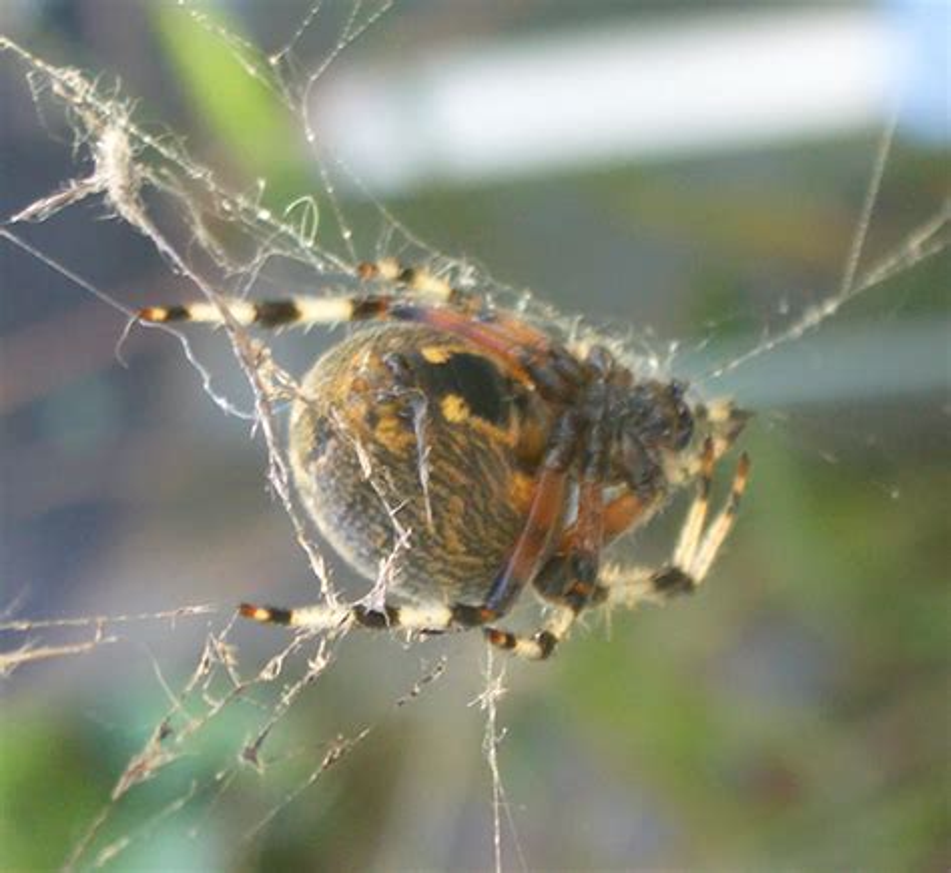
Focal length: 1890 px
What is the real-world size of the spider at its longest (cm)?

About 2.3 cm.

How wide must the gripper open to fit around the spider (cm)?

My estimate is 1.2 cm.

